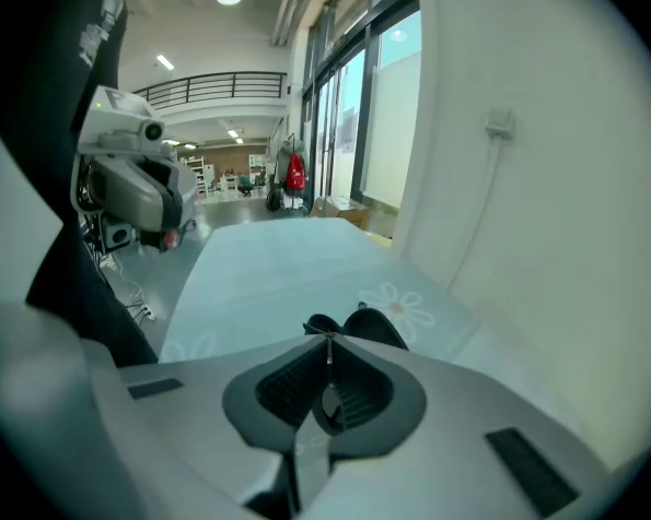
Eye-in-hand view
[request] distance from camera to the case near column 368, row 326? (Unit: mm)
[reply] Roughly 239 mm.
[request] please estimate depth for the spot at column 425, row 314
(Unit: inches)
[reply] Roughly 11.3 in.
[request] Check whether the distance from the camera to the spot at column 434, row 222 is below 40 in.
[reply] Yes.
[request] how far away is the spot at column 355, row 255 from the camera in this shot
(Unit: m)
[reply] Roughly 0.477 m.
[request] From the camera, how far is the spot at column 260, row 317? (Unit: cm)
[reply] Roughly 27.2 cm.
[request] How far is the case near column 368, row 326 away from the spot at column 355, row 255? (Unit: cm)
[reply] Roughly 26.6 cm.
